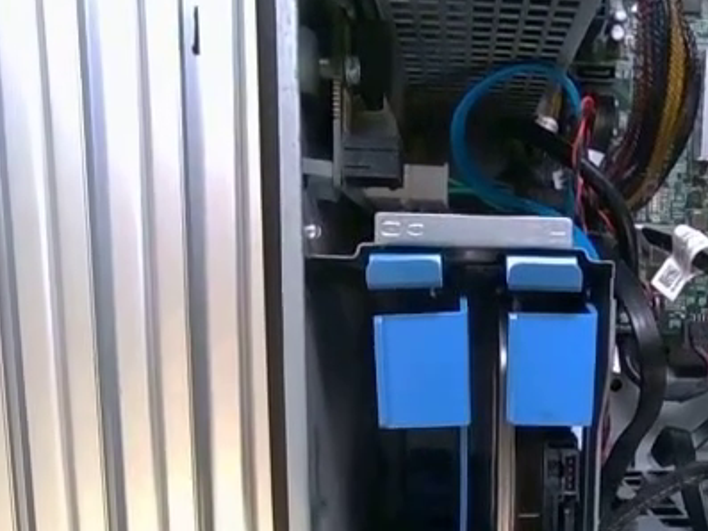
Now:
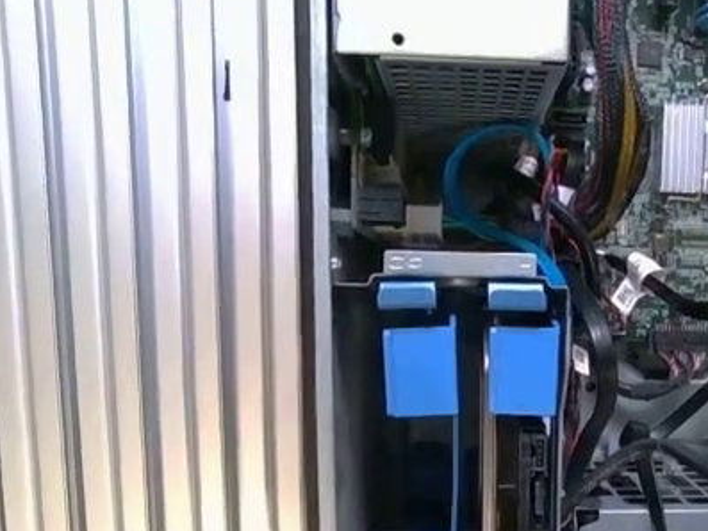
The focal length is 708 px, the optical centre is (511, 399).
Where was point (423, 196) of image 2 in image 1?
[424, 158]
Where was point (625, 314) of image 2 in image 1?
[669, 300]
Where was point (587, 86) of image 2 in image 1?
[616, 34]
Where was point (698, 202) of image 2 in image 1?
out of view
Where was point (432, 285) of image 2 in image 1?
[437, 258]
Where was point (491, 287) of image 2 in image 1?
[511, 262]
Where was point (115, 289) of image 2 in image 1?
[67, 272]
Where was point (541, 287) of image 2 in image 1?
[575, 261]
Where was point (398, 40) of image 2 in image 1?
out of view
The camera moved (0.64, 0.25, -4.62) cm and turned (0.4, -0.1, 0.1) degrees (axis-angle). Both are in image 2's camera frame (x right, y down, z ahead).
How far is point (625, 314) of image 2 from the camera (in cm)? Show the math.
In image 1: (669, 300)
Lens distortion: small
Corrected for the turn = (669, 300) rotated by (-0.4, 0.1, -0.1) degrees = (670, 305)
Disparity in x = 670 - 625 = 45 px
Pixels from centre = 670 - 511 = 159 px
Depth = (focal length × move right - pixels from centre × move ahead) / disparity = (708 × 0.64 - 159 × (-4.62)) / 45 = (453.12 - (-734.58)) / 45 = 1187.7 / 45 = 26.4 cm
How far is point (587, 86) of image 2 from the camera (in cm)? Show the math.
In image 1: (616, 34)
Lens distortion: small
Corrected for the turn = (616, 34) rotated by (-0.4, 0.1, -0.1) degrees = (616, 40)
Disparity in y = 40 - 86 = -46 px
Pixels from centre = 40 - 399 = -359 px
Depth = (focal length × move down - pixels from centre × move ahead) / disparity = (708 × 0.25 - (-359) × (-4.62)) / (-46) = (177 - 1658.58) / (-46) = -1481.58 / (-46) = 32.2 cm
